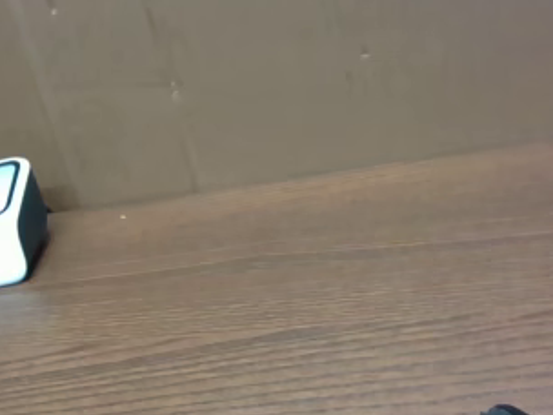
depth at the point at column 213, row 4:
22.2 inches
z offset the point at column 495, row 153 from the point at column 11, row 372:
7.3 inches
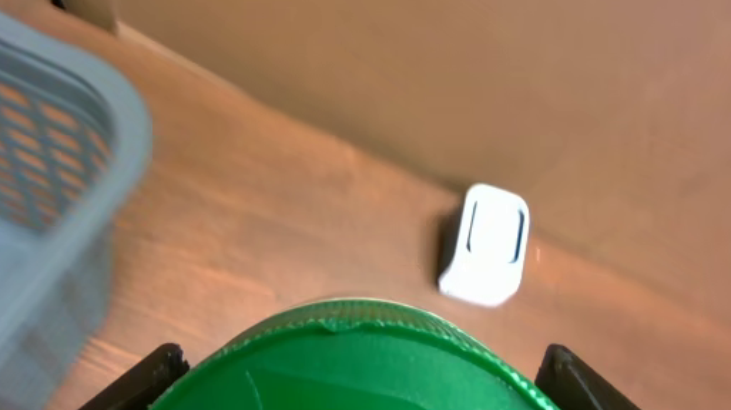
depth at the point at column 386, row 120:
25.6 inches
